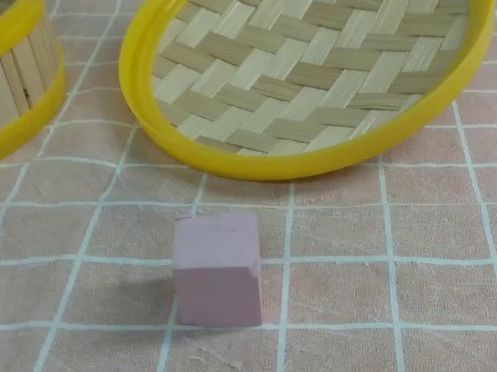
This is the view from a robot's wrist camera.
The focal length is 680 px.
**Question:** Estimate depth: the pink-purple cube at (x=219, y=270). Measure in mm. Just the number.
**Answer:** 268

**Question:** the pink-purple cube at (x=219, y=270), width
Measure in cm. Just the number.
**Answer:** 3.5

